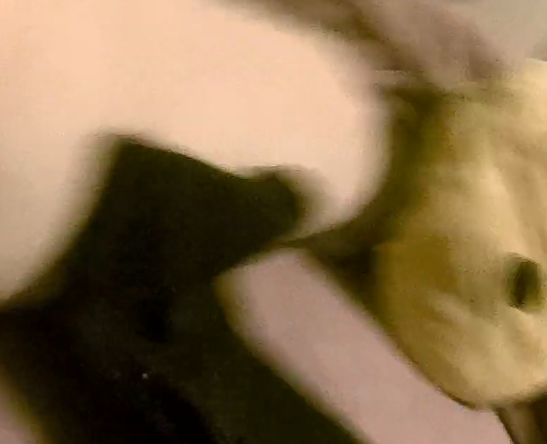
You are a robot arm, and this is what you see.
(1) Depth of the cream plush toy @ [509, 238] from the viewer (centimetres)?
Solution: The range from the camera to the cream plush toy @ [509, 238] is 36.0 centimetres.
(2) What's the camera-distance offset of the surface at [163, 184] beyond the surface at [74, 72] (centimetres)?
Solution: Seen from the camera, the surface at [163, 184] lies further off than the surface at [74, 72] by about 3.2 centimetres.
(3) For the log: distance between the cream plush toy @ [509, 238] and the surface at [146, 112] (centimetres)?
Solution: The Euclidean distance from the cream plush toy @ [509, 238] to the surface at [146, 112] measures 29.8 centimetres.
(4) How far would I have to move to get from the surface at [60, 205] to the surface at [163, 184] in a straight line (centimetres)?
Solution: A straight line from the surface at [60, 205] to the surface at [163, 184] would be 3.5 centimetres long.
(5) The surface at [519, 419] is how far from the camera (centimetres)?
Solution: The z-distance from the camera to the surface at [519, 419] is 45.6 centimetres.
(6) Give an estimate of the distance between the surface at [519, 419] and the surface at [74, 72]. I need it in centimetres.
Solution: The surface at [74, 72] lies at a distance from the surface at [519, 419] of about 49.6 centimetres.
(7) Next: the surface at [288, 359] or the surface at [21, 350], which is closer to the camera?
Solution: Measured from the camera, the closer of the surface at [288, 359] and the surface at [21, 350] is the surface at [21, 350].
